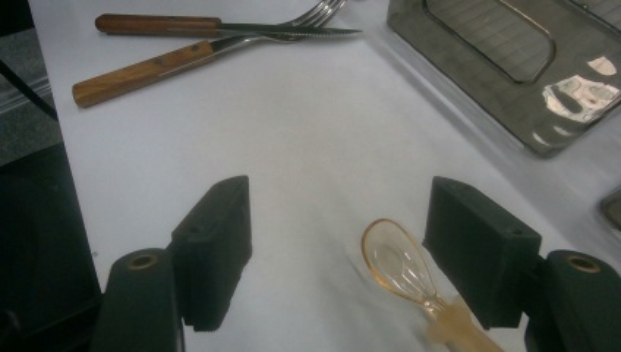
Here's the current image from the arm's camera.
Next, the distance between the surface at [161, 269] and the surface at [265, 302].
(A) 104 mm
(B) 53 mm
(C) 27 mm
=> A
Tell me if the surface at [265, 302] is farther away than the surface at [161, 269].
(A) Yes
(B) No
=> A
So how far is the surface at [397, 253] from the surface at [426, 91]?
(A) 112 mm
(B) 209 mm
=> A
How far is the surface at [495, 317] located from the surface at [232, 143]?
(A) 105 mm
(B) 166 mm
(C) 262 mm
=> B
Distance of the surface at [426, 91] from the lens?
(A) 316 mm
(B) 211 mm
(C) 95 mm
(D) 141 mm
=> B
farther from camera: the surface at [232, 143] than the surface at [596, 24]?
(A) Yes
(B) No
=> A
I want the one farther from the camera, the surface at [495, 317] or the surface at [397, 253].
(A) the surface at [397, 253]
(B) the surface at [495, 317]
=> A
